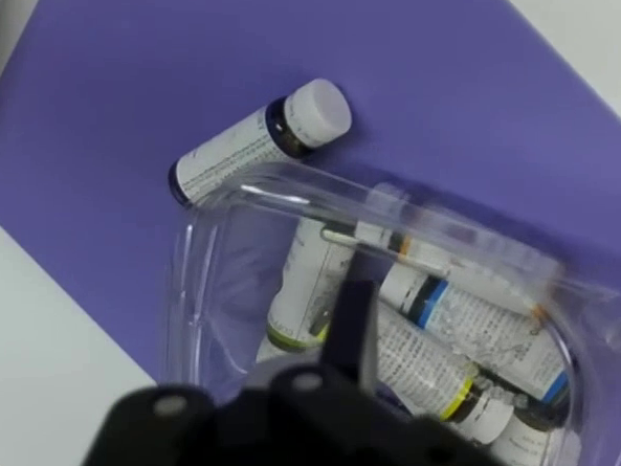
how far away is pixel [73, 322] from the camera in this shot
41.8 cm.
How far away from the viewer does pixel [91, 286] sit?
39.9 cm.
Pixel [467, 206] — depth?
28.1 cm.
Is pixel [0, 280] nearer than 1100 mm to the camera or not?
Yes.
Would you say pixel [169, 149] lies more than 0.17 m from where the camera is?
Yes.
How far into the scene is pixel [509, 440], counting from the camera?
28.0 cm.
